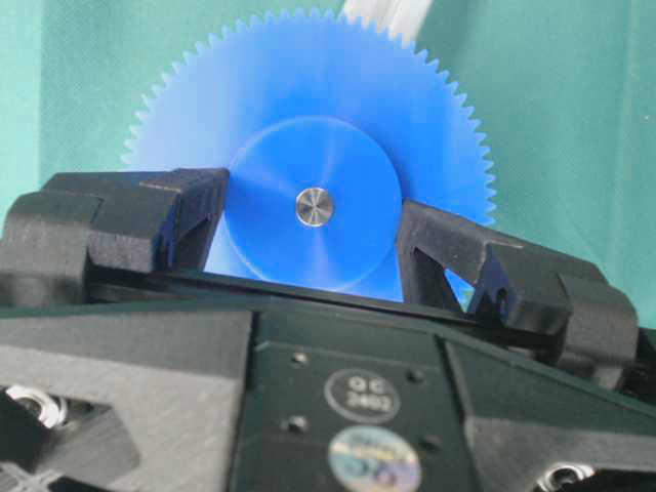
Operator: Distance of the spot at pixel (214, 449) from camera < 20 centimeters?
[A] Yes [B] No
Robot: [A] Yes
Operator: From this vantage point, how far off is the spot at pixel (137, 33)?
[A] 56.5 centimeters [B] 37.2 centimeters [C] 24.6 centimeters
Robot: [C] 24.6 centimeters
Operator: What's farther from the viewpoint: the spot at pixel (24, 214) or the spot at pixel (620, 107)?
[A] the spot at pixel (620, 107) [B] the spot at pixel (24, 214)
Robot: [A] the spot at pixel (620, 107)
Operator: the camera and the spot at pixel (118, 360) less than 20 centimeters apart?
[A] Yes [B] No
Robot: [A] Yes
Operator: How far from the camera would you say the spot at pixel (188, 355) is?
[A] 6.4 centimeters [B] 9.0 centimeters [C] 18.0 centimeters [D] 12.8 centimeters
Robot: [B] 9.0 centimeters
Operator: Distance of the spot at pixel (474, 32) from the lens?
[A] 25.5 centimeters [B] 13.7 centimeters
Robot: [A] 25.5 centimeters
